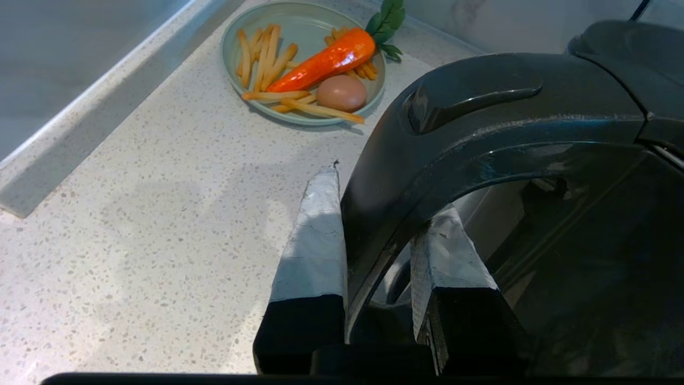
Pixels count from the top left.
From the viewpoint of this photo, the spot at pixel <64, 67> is 285 millimetres away.
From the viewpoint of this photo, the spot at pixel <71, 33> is 277 millimetres away.
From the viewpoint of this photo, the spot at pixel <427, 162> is 83 millimetres away.
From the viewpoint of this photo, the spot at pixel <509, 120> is 78 millimetres away.
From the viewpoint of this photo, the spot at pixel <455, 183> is 86 millimetres away.
